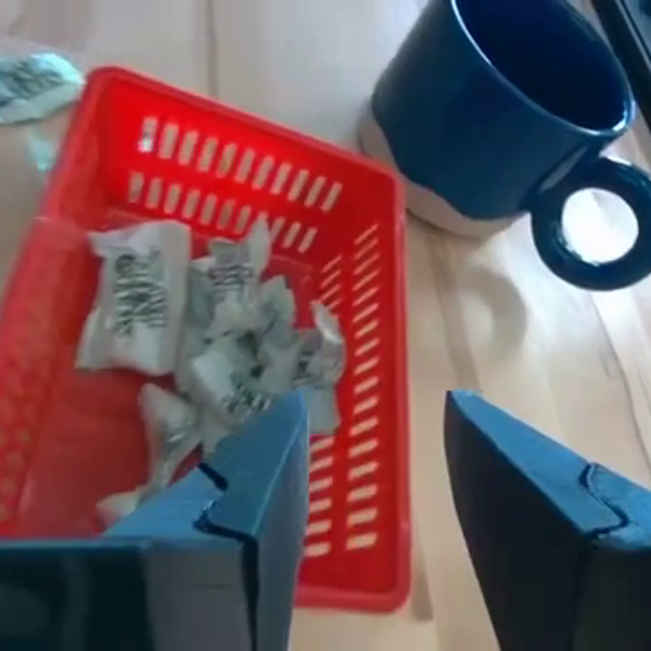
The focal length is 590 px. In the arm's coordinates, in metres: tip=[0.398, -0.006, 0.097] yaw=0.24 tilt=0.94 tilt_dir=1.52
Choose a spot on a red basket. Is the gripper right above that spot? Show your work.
Red basket: at (170, 156)
Going straight down, the gripper lands at: (247, 531)
Error right in the image ≈ -0.046 m
Error up in the image ≈ 0.117 m
Image right, in the arm's axes = (cos(yaw), sin(yaw)) = (cos(0.24), sin(0.24)) = (0.971, 0.238)
Image up, in the arm's axes = (-sin(yaw), cos(yaw)) = (-0.238, 0.971)
Move = error right * image right + error up * image up = -0.046 * (0.971, 0.238) + 0.117 * (-0.238, 0.971) = (-0.073, 0.103) m
Goal = tip + move = (0.398, -0.006) + (-0.073, 0.103) = (0.325, 0.097) m
Distance to move = sqrt((-0.073)^2 + 0.103^2) = 0.126 m
Lined up (within 0.02 m)? 0.126 >= 0.02, so no
